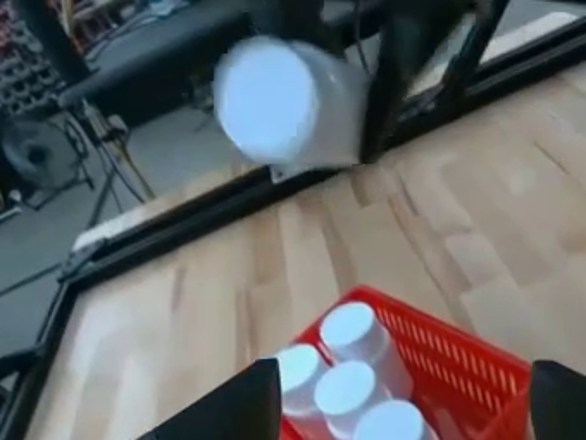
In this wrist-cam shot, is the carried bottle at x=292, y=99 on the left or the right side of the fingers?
left
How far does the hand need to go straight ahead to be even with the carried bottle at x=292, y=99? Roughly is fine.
8 centimeters
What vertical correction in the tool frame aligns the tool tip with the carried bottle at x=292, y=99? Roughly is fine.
up by 5 centimeters
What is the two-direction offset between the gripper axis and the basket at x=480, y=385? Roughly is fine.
right by 6 centimeters, then down by 11 centimeters
